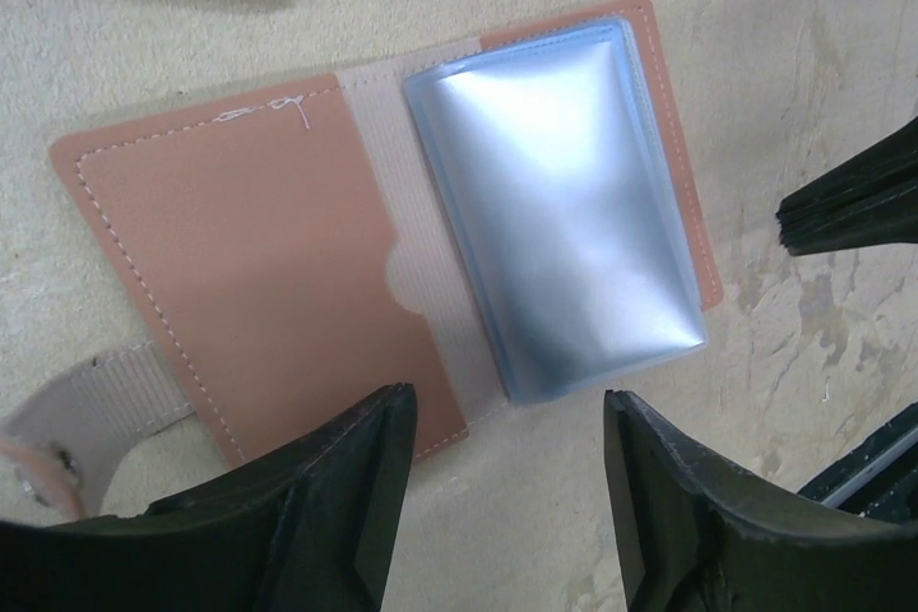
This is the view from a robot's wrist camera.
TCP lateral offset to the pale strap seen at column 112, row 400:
Left 3.4 in.
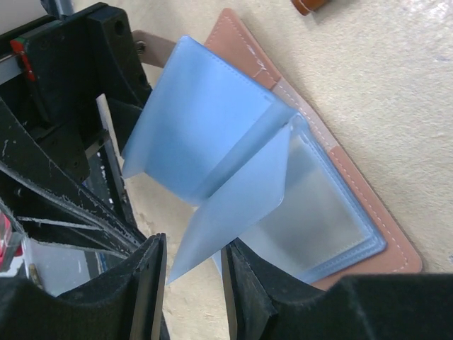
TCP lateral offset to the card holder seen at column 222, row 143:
Right 0.6 in.
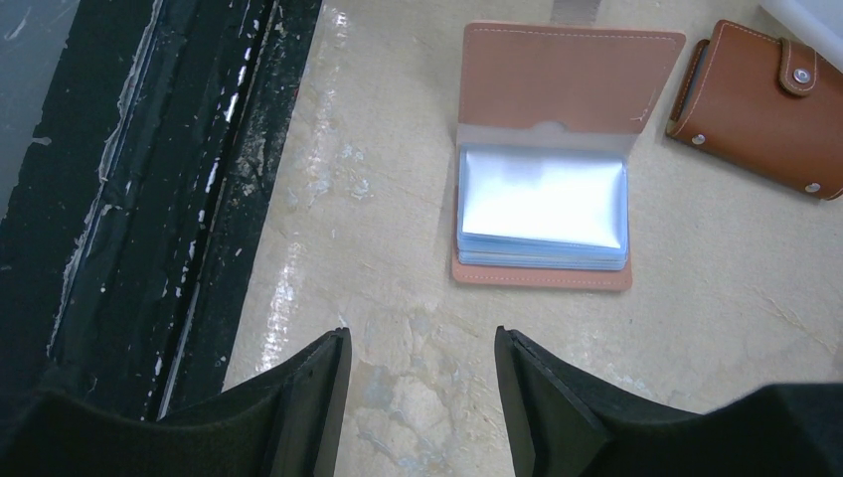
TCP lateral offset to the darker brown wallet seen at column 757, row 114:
Right 7.7 in.
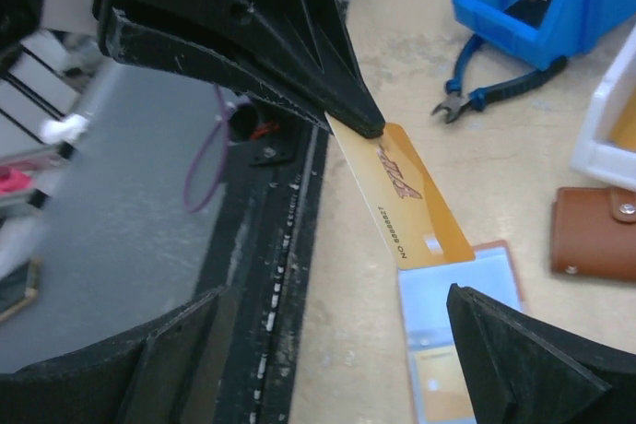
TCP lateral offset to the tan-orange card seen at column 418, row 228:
Right 1.4 in.
